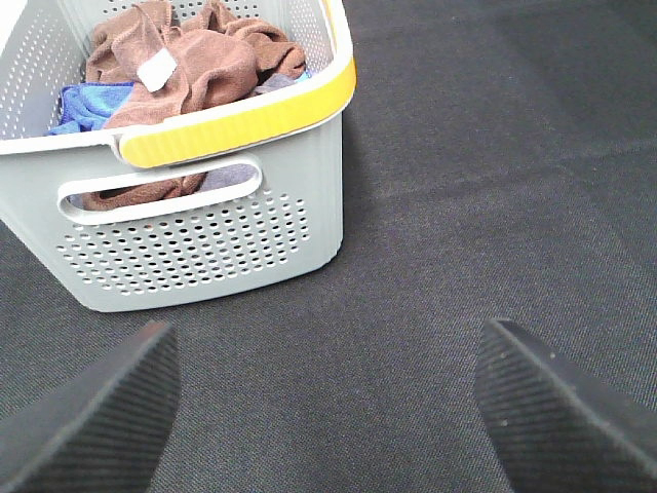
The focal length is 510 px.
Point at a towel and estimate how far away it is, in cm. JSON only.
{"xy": [210, 62], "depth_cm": 49.3}
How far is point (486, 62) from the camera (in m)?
0.62
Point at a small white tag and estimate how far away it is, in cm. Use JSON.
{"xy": [159, 72], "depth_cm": 44.1}
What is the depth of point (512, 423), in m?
0.10
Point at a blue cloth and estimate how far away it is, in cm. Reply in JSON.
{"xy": [87, 103], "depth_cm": 47.4}
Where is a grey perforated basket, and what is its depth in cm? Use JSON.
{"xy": [206, 236], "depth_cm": 35.9}
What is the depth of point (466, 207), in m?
0.47
